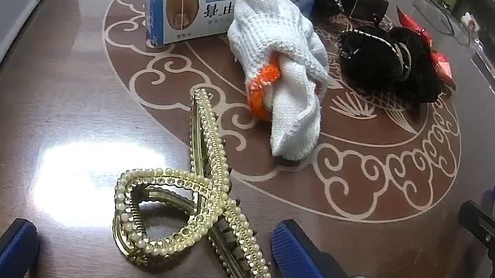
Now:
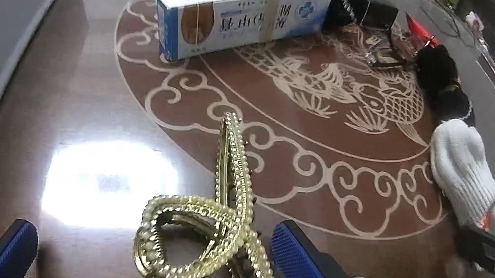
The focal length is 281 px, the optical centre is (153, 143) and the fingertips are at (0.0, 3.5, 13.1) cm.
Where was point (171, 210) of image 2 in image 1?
[146, 184]
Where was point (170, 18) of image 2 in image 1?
[155, 3]
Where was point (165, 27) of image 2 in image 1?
[150, 12]
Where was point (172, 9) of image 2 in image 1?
out of view
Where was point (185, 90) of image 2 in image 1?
[169, 72]
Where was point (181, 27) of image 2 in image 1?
[166, 12]
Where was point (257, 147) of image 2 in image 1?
[239, 127]
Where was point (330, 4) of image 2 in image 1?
out of view
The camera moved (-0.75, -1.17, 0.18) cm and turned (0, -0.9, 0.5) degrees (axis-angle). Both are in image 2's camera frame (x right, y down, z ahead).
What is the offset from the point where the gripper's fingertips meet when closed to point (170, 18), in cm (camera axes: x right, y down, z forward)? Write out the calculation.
Match in image 1: (155, 3)
Lens distortion: too large to triangulate
Depth by eye ~ 16.3 cm
Right of the camera ~ 1.1 cm
Down from the camera ~ -7.8 cm
Offset = (right, down, depth) - fingertips = (1.1, -7.8, 16.3) - (0.0, 3.5, 13.1) = (1.1, -11.3, 3.2) cm
Between the fingers? no
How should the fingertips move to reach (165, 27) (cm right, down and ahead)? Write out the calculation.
Match in image 1: (150, 12)
Lens distortion: too large to triangulate
Depth by eye ~ 17.3 cm
Right of the camera ~ 0.8 cm
Down from the camera ~ -7.6 cm
Offset = (right, down, depth) - fingertips = (0.8, -7.6, 17.3) - (0.0, 3.5, 13.1) = (0.8, -11.1, 4.2) cm
Between the fingers? no
